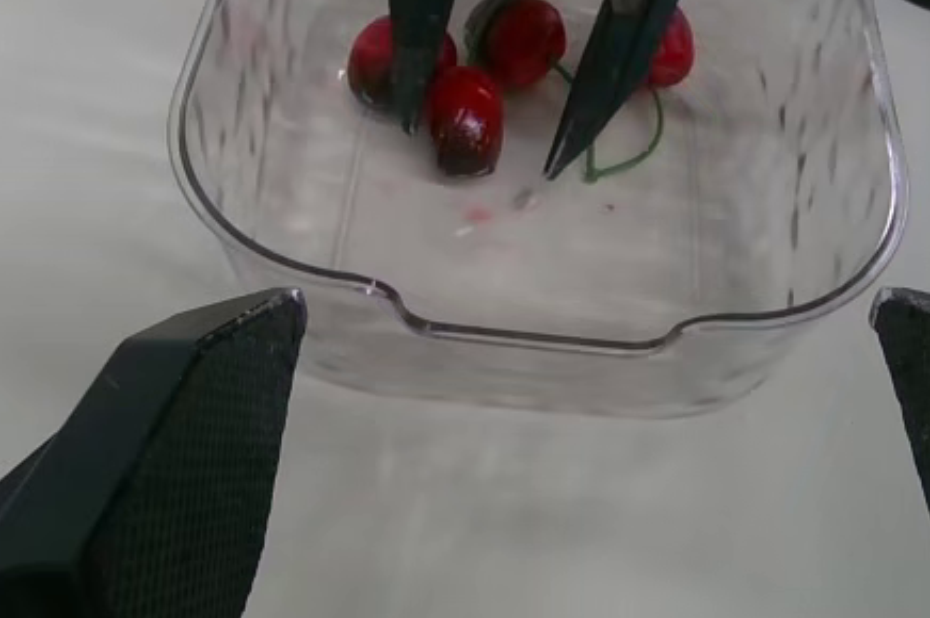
Question: Camera-to-cherry at pixel 461,99 range? (Unit: cm)
Answer: Approx. 23.4 cm

Question: Could you tell me whether the cherry at pixel 461,99 would fit into a gap 5 cm wide? (yes/no)
Answer: Yes

Question: I'm curious how long the cherry at pixel 461,99 is. (Unit: cm)
Answer: Approx. 3.1 cm

